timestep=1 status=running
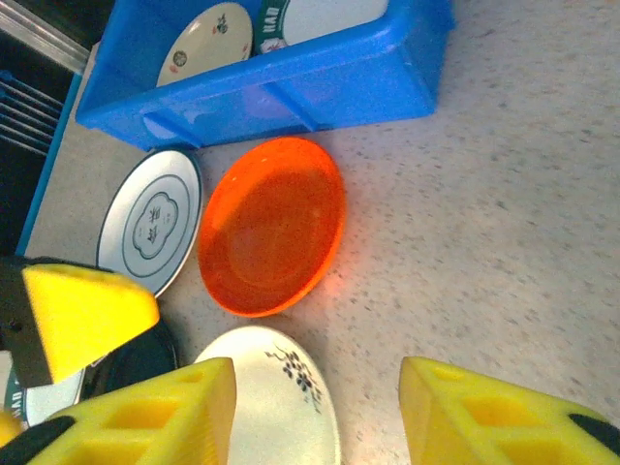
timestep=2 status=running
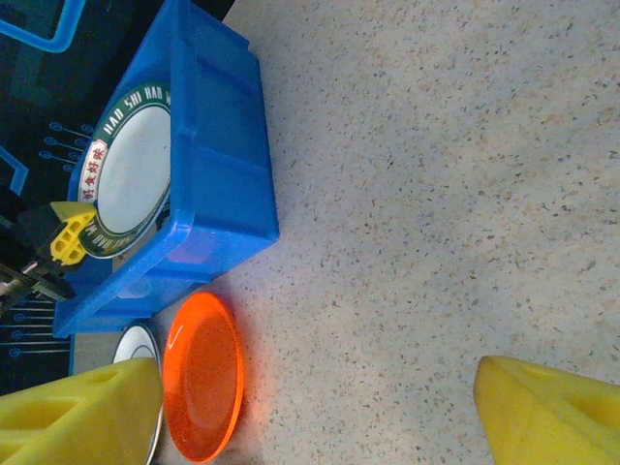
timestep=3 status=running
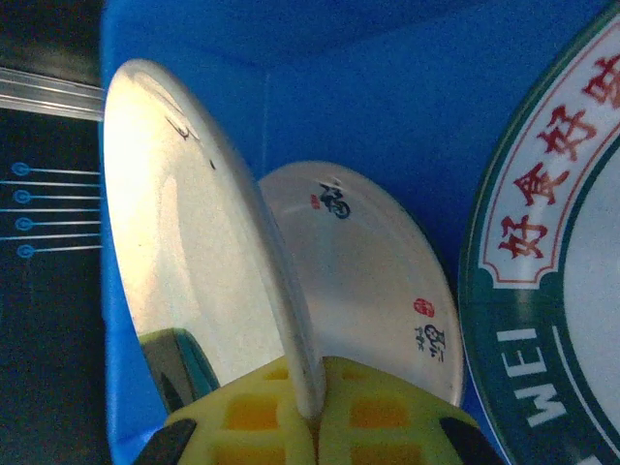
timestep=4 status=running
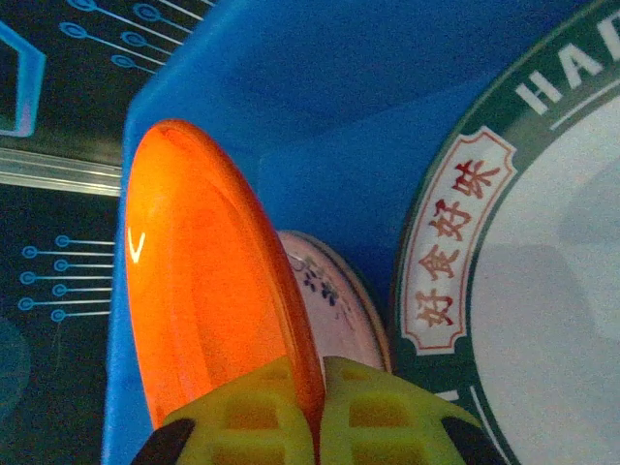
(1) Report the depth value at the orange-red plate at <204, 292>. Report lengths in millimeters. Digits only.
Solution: 160
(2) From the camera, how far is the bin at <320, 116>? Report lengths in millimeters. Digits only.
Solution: 196
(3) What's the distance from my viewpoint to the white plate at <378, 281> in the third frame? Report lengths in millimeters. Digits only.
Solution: 171
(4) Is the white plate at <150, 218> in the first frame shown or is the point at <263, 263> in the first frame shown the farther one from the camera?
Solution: white plate at <150, 218> in the first frame shown
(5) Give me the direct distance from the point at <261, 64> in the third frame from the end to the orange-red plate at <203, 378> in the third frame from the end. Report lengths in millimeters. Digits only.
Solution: 324
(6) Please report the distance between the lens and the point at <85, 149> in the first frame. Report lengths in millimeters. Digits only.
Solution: 602
